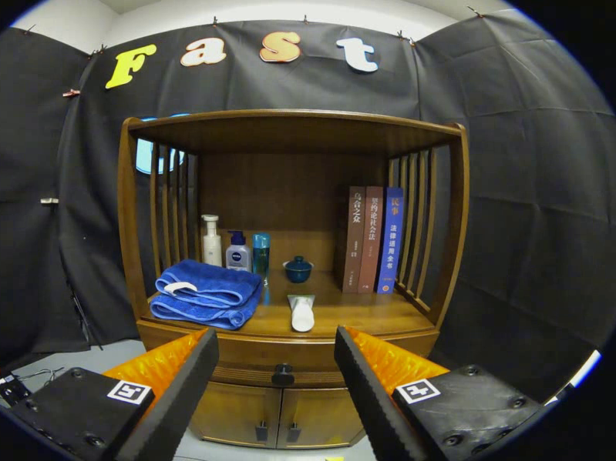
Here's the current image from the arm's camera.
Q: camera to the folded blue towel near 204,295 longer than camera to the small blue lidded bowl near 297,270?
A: No.
